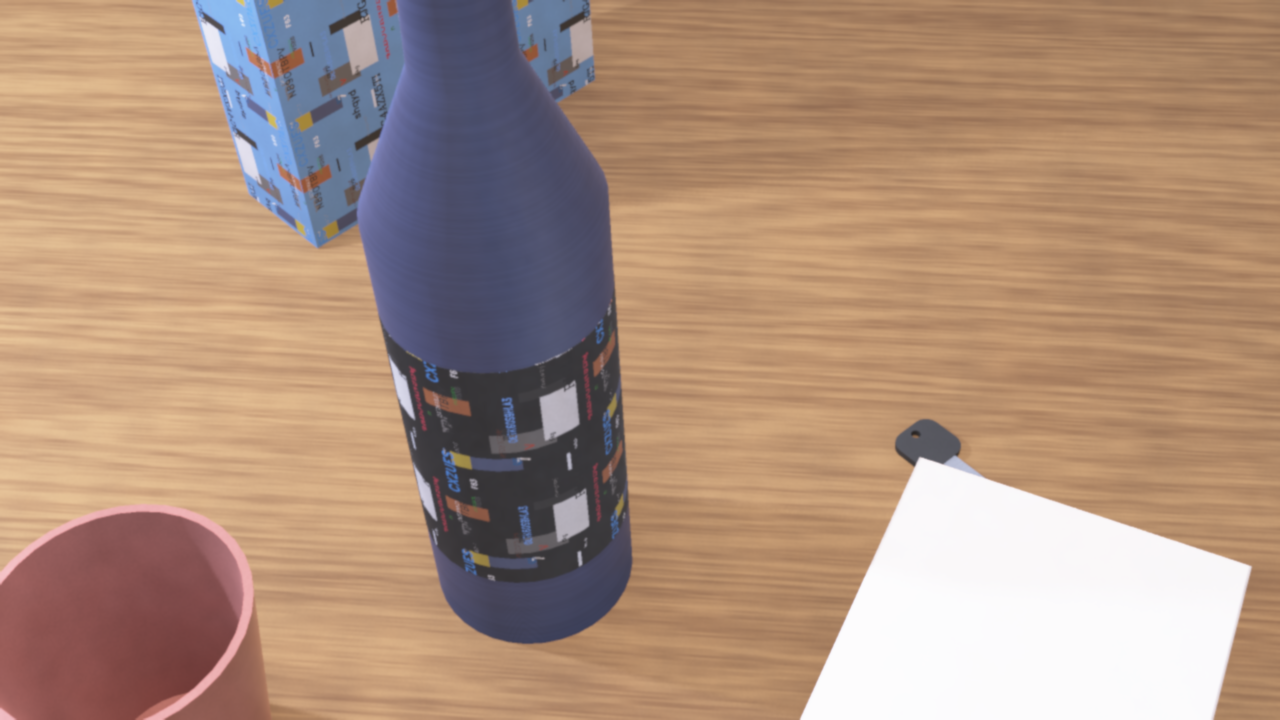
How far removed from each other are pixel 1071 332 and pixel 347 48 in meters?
0.343

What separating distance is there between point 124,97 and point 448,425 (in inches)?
16.70

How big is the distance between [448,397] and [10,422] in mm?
280

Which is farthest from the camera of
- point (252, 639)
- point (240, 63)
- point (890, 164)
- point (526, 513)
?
point (890, 164)

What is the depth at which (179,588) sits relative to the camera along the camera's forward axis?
20.37 inches

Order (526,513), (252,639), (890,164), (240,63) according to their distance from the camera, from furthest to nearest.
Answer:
(890,164) → (240,63) → (526,513) → (252,639)

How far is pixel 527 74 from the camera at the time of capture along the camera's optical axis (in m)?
0.420

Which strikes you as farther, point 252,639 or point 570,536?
point 570,536

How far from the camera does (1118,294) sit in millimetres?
681

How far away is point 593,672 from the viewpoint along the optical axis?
1.827 feet

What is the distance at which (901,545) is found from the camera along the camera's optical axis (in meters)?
0.470

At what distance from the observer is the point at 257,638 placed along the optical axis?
482 mm

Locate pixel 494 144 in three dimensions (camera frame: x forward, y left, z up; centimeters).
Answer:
(41.5, 4.0, 5.9)

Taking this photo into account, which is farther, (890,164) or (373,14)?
(890,164)

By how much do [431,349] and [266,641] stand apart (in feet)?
0.584

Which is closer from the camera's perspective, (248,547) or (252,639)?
(252,639)

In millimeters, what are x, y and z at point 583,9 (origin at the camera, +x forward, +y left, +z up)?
(767, 29, 178)

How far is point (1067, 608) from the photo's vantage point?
453mm

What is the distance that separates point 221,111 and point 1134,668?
0.556 metres

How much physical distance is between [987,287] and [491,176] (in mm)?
335

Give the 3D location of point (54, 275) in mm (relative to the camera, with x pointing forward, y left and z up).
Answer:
(714, 276, 40)

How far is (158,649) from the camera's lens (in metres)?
0.536

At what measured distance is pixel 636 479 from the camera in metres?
0.618
